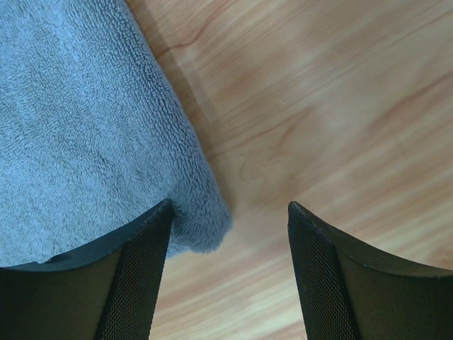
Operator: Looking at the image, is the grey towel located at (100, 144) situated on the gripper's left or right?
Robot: Left
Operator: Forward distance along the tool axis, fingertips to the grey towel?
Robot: Approx. 19 mm
